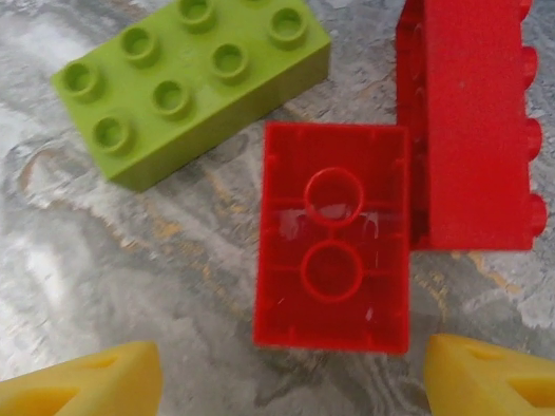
range to the spot at pixel (393, 362) (millimetres): 105
the spot at pixel (298, 172) depth (from camera) (millimetres): 95
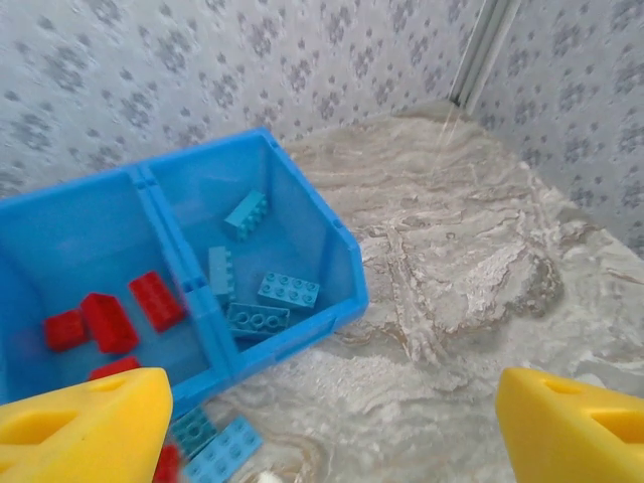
range to the spot at pixel (521, 326) (millimetres): 474
the spot at pixel (305, 447) depth (from camera) (millimetres): 369
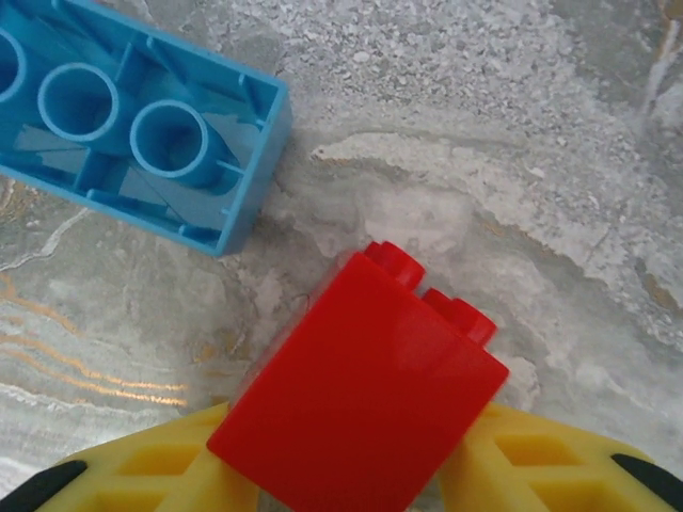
range to the spot at pixel (537, 339) (millimetres): 98
the spot at pixel (348, 202) depth (from camera) (millimetres): 94
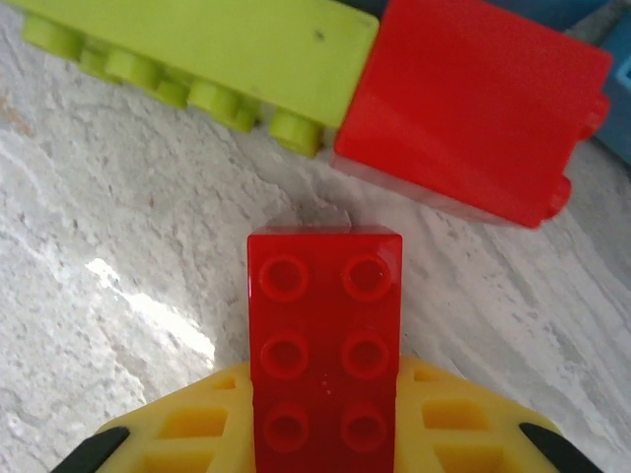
range to the spot at pixel (500, 370) (millimetres): 101
the spot at pixel (604, 440) depth (from camera) (millimetres): 103
